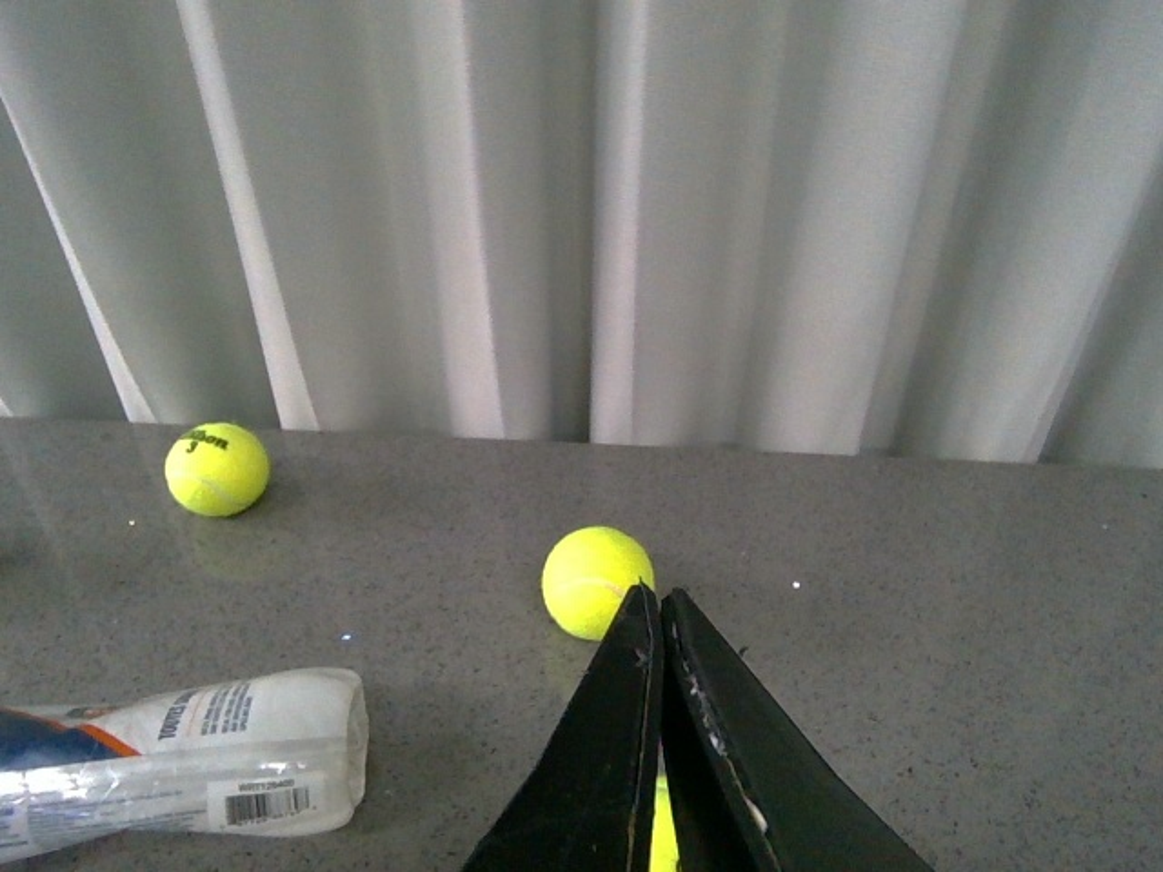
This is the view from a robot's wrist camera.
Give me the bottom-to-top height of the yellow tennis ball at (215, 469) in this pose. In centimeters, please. I'd say 6.6 cm.
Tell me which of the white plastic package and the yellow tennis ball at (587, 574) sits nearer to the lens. The white plastic package, I think.
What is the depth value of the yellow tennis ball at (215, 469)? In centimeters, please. 51.4 cm.
